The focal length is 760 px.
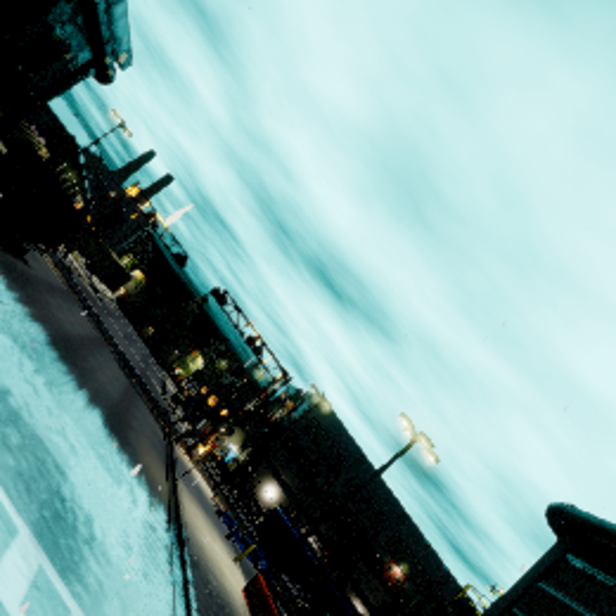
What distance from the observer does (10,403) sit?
55.1 feet

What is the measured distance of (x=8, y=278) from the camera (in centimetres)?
2853

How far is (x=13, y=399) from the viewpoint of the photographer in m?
17.3

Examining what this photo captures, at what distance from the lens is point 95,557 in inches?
627

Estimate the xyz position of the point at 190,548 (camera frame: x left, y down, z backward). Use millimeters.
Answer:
(4129, 7622, -27511)

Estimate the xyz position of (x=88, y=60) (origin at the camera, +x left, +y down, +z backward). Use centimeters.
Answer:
(1216, -1364, -3895)

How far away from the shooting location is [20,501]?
1333 centimetres

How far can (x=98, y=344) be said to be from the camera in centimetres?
4829

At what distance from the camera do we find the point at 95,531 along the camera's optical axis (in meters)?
17.2

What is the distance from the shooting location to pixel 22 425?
54.6 ft

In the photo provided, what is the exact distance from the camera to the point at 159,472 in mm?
35817

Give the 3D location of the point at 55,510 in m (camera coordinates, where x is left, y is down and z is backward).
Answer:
(4.87, 3.64, -15.14)
